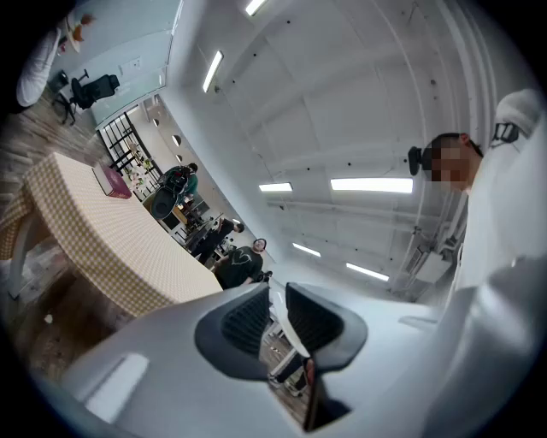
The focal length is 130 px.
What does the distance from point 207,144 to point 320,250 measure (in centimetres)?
552.7

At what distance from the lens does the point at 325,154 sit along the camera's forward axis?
256.3cm

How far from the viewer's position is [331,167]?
8.765 feet

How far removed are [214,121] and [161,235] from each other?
434.5 centimetres

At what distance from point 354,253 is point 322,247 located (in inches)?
47.76

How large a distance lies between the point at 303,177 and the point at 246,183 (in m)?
2.185

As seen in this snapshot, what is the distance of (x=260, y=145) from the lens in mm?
3604

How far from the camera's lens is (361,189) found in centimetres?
170.6

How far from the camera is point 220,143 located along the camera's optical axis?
12.132 feet

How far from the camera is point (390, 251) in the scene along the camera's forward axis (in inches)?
108.20

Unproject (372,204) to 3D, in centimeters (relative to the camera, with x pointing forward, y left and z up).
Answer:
(253.0, -220.7, 33.5)

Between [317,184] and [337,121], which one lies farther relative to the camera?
[317,184]

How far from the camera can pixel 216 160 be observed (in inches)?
148.41

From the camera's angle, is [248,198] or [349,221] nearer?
[349,221]

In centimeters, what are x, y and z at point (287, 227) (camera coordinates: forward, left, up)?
(549.5, -52.6, -36.3)

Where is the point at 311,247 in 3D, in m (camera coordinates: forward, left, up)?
(5.202, -1.508, -1.175)

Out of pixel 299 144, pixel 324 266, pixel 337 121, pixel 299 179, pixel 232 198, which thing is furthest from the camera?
pixel 324 266

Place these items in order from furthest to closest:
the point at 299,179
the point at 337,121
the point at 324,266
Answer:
the point at 324,266 > the point at 299,179 > the point at 337,121

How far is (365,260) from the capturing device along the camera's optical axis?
355.4 cm

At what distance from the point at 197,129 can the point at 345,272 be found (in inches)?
287.59

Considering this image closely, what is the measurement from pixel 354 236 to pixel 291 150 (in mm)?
2965

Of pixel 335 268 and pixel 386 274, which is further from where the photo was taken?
pixel 335 268

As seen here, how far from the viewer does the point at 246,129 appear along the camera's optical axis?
3.451m
